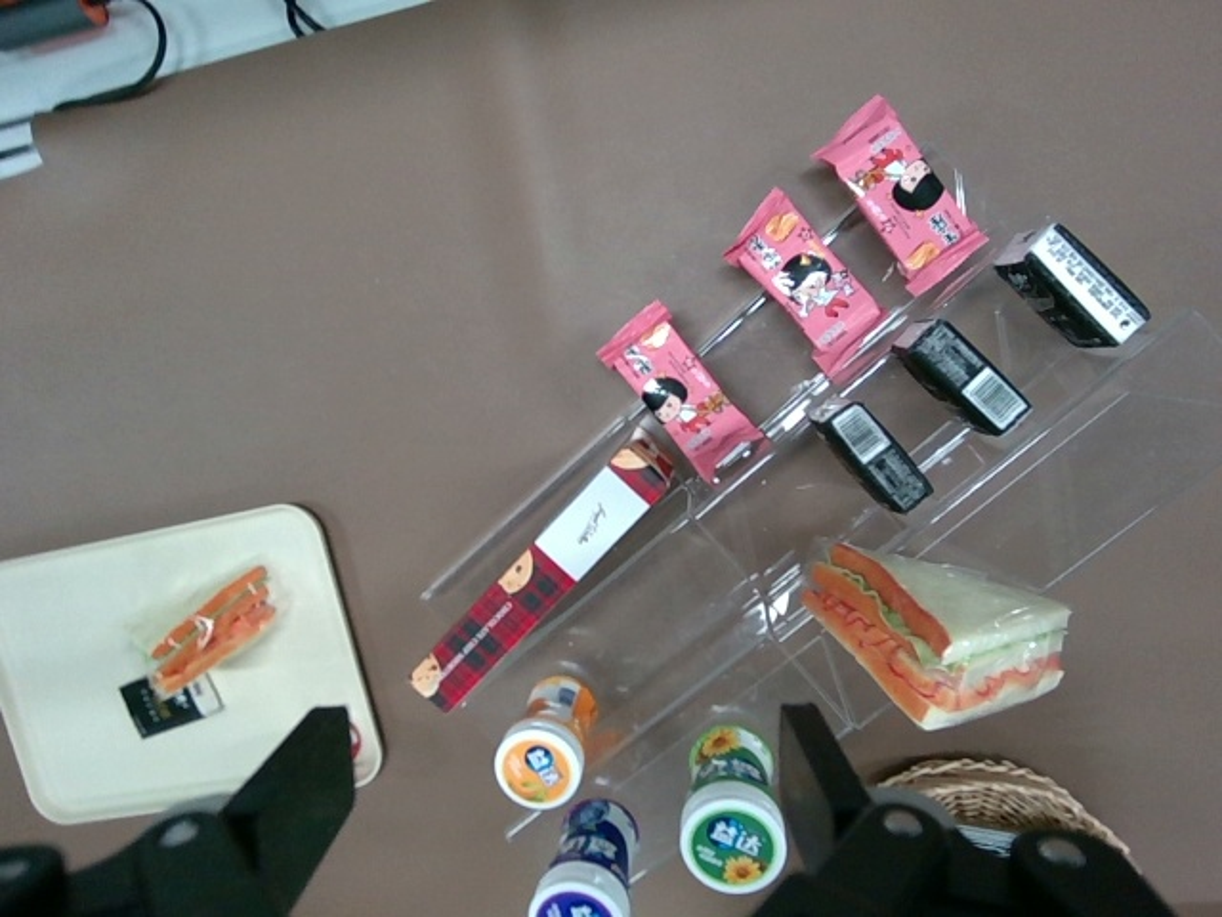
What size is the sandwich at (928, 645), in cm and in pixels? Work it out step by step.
Real size ~ 14.2 cm
Edge pixels: (823, 624), (1063, 673)
Apparent size = sqrt((1063 - 823)**2 + (673 - 624)**2) = 245 px
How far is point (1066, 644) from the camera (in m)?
0.567
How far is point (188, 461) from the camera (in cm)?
65.5
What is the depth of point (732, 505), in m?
0.587
